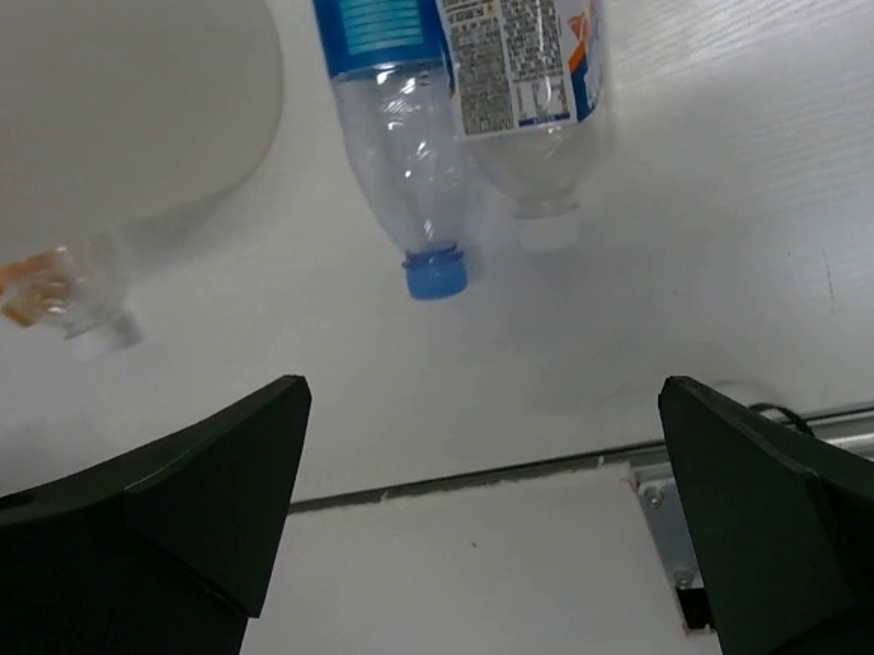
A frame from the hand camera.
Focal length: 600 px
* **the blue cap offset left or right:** 2.4 cm left
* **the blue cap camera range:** 30.0 cm
